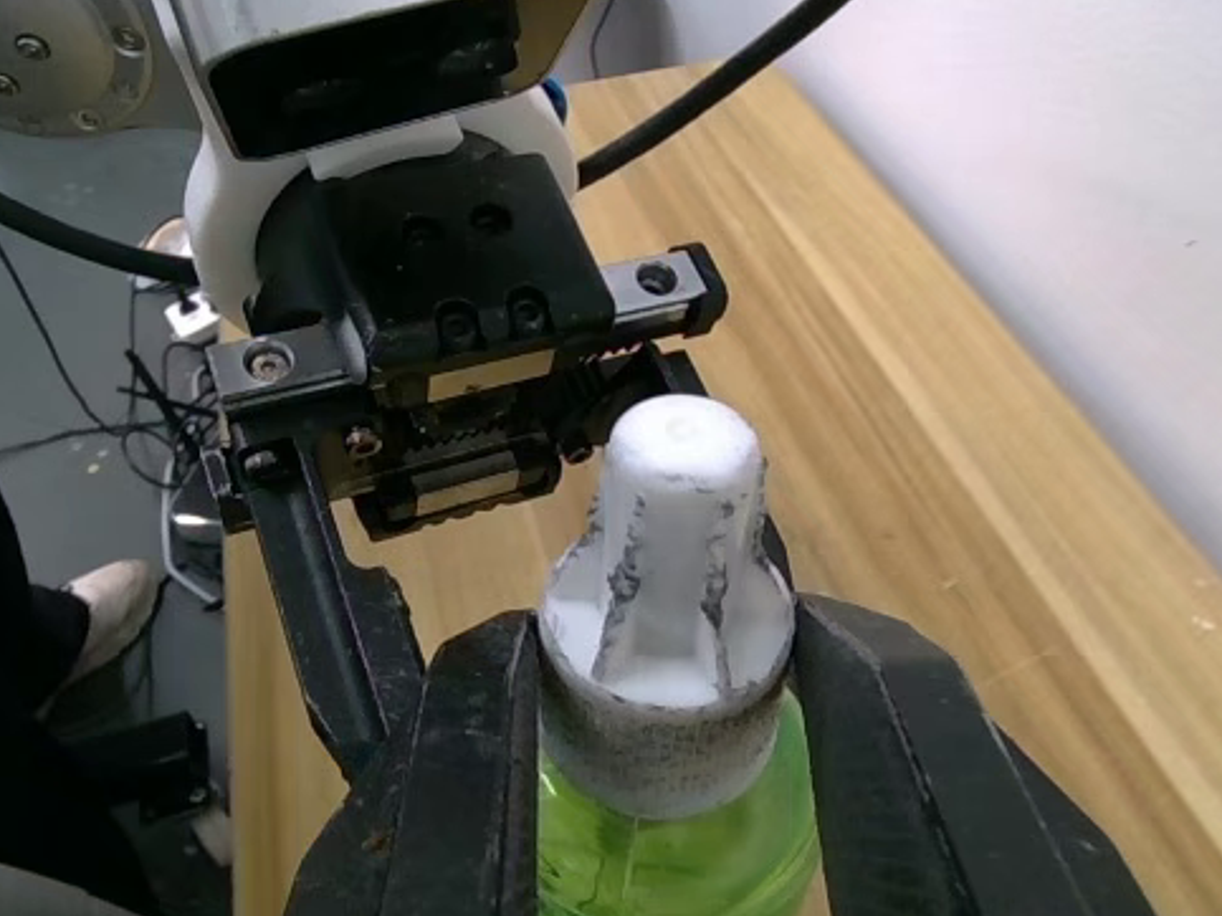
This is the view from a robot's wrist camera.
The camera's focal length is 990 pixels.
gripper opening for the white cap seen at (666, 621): 2.4 centimeters
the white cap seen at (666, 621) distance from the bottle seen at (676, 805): 2.2 centimeters
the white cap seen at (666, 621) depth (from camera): 9.0 centimeters
